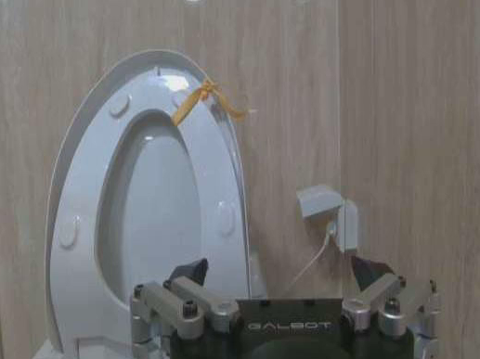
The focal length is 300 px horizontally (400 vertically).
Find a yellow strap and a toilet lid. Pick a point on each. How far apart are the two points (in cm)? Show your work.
Yellow strap: pixel (207, 87), depth ≈ 60.5 cm
Toilet lid: pixel (146, 202), depth ≈ 62.5 cm
Offset across the image ≈ 21.8 cm
Depth offset = 62.5 − 60.5 = 2.0 cm
Total distance = √(offset across the image² + depth offset²) = √(21.8² + 2.0²) = 21.9 cm
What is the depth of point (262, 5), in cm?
88.4
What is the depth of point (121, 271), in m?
0.61
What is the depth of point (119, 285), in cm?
60.0
